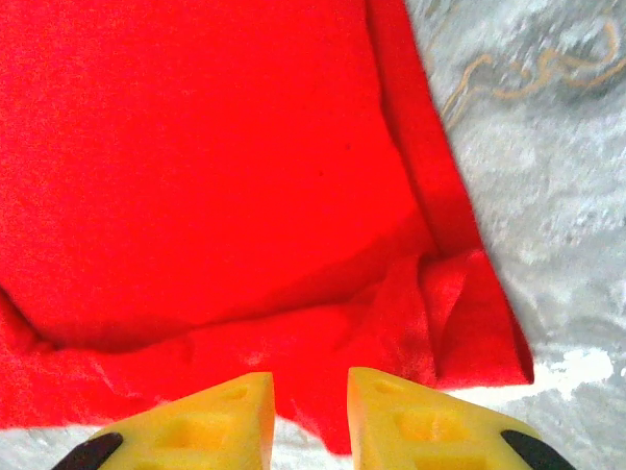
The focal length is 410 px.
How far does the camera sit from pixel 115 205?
0.878 ft

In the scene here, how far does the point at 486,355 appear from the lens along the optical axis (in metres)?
0.159

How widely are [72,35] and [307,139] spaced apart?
7.13 inches

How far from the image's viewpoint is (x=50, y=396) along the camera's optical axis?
1.187 ft

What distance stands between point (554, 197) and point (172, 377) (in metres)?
0.223

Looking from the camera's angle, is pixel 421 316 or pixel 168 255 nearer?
pixel 421 316

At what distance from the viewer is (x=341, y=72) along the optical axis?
170mm

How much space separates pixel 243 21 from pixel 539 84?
129 millimetres

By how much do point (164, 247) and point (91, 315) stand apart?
0.115 meters

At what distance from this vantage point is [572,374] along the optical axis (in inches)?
6.15

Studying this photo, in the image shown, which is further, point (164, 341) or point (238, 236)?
point (164, 341)

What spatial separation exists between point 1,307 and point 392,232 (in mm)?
398

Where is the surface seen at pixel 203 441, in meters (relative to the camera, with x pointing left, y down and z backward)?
(0.020, 0.037, -0.073)

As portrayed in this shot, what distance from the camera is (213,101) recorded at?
0.208 metres

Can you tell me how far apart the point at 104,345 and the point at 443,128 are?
0.964 ft

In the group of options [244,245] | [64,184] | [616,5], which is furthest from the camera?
[64,184]

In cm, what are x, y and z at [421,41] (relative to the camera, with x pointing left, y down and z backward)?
(-4.1, -7.4, -15.4)

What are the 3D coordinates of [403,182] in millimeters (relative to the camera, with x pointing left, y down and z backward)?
(-37, -21, -168)

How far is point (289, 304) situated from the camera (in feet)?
0.688

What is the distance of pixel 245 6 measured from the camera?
0.607ft

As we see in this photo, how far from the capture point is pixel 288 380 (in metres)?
0.196

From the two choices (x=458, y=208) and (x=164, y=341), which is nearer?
(x=458, y=208)

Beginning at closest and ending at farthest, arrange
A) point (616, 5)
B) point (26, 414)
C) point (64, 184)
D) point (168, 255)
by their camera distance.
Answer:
point (616, 5) → point (168, 255) → point (64, 184) → point (26, 414)
